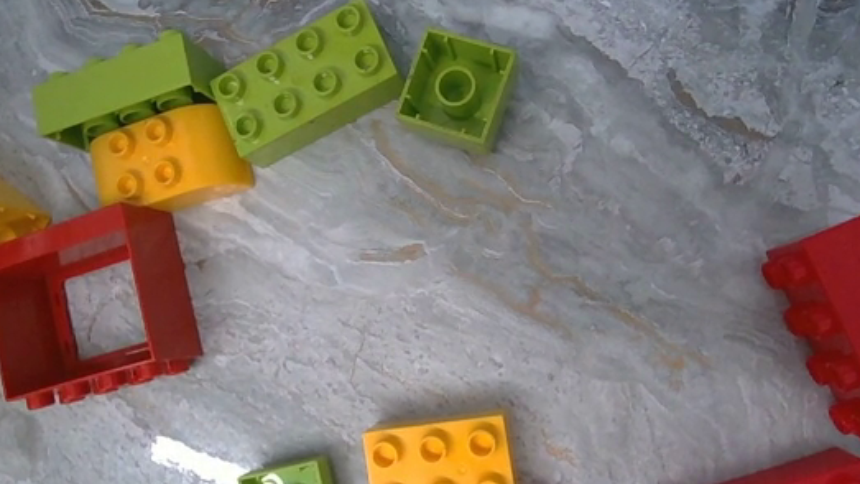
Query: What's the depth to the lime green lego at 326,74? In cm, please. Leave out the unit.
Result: 22.0
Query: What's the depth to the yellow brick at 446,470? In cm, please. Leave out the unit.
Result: 20.8
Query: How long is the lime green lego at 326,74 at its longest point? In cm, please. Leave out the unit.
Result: 6.1
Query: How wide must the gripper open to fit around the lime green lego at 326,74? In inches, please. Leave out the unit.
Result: 1.4
